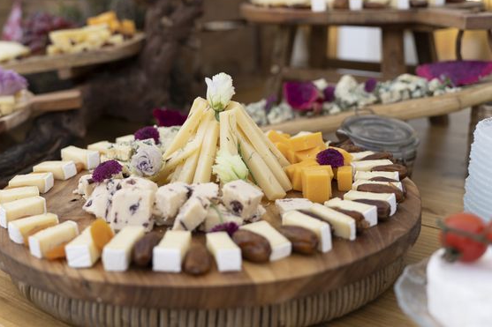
Is the rustic wood slab at [213, 282] nearer than 1000 mm to the camera or not?
yes
What's the distance to the driftwood log from the camera position?
1375 mm
I'd like to know which is nearer the camera: the orange cheese cube at [306, 141] or the red fruit at [464, 237].
the red fruit
How far is the rustic wood slab at [213, 282] located from the driftwood log at [103, 87]?
689 mm
What distance separates the spot at pixel [5, 4] from the camera?
2045 mm
